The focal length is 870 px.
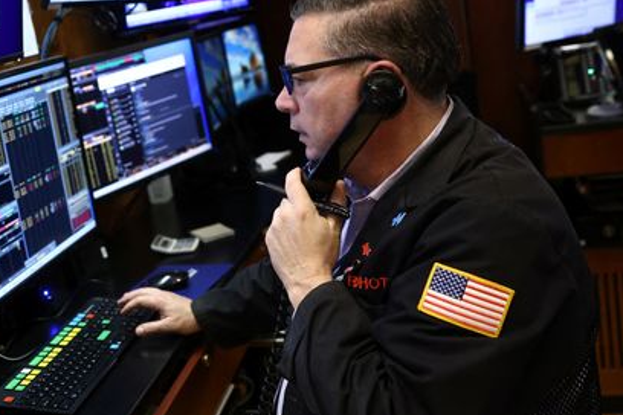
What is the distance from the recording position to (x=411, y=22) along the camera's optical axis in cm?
144

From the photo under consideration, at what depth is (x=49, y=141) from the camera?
6.22ft

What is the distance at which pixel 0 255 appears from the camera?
1659mm

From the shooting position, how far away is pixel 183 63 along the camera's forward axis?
265 centimetres

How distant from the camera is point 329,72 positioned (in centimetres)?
146

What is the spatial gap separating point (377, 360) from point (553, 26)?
9.22ft

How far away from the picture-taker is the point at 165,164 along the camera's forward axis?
252cm

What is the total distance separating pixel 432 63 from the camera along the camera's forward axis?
1.46 m

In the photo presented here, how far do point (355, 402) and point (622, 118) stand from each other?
224 centimetres

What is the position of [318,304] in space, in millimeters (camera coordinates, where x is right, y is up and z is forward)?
(8, -147, 1352)

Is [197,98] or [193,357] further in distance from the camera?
[197,98]

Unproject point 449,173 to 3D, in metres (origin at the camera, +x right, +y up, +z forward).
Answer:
(0.21, 0.06, 1.40)

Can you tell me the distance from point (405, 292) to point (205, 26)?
2145mm

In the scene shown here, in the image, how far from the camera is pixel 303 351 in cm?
134

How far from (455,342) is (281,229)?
405 millimetres

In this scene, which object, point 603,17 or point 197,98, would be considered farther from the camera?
point 603,17

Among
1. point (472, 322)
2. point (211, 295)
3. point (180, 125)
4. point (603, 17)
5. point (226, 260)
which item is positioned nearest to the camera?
point (472, 322)

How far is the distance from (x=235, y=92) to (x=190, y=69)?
559 mm

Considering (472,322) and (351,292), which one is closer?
(472,322)

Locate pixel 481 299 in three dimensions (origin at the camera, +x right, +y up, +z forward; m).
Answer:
(0.23, -0.12, 1.22)

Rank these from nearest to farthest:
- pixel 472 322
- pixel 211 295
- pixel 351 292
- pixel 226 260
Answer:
pixel 472 322 → pixel 351 292 → pixel 211 295 → pixel 226 260

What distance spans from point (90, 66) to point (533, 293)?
135cm

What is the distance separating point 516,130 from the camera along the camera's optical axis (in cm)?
415
